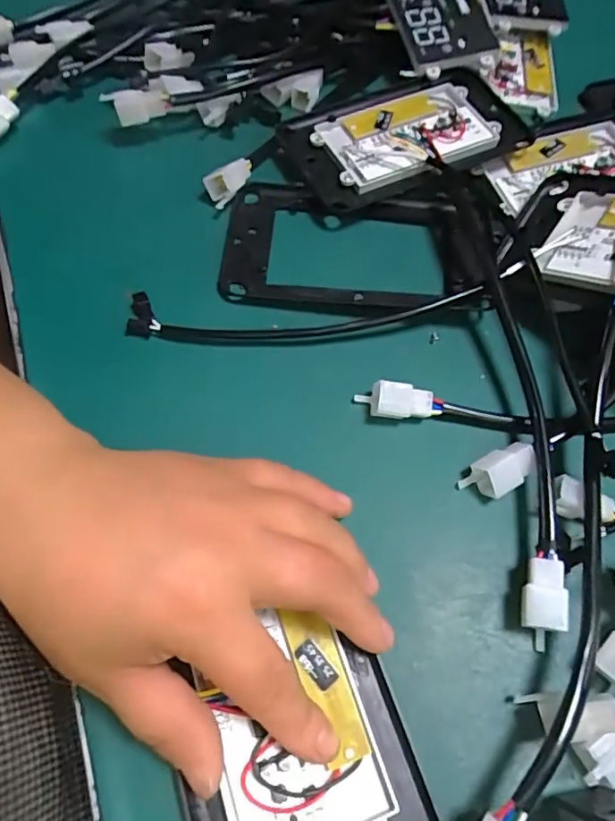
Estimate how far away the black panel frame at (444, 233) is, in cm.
31.4
